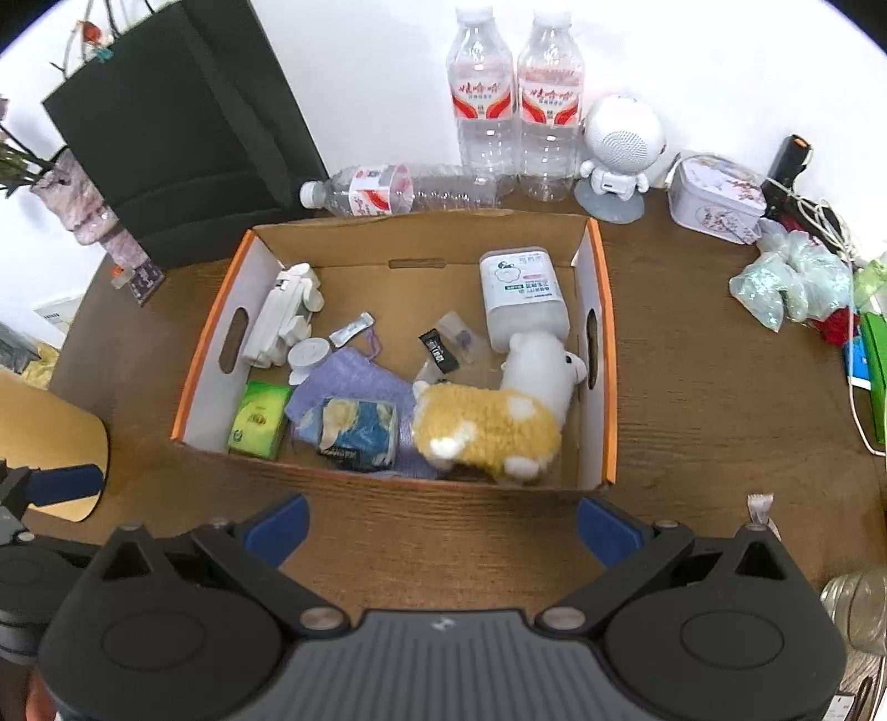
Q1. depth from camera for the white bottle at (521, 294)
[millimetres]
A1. The white bottle at (521, 294) sits about 323 millimetres away.

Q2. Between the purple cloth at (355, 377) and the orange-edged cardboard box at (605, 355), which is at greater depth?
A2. It's the purple cloth.

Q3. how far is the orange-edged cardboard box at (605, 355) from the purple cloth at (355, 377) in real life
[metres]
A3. I'd say 0.201 metres.

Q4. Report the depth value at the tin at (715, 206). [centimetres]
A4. It's roughly 33.7 centimetres from the lens.

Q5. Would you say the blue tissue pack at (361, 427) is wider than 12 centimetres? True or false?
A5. False

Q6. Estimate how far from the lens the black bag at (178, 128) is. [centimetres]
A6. 28.2 centimetres, roughly.

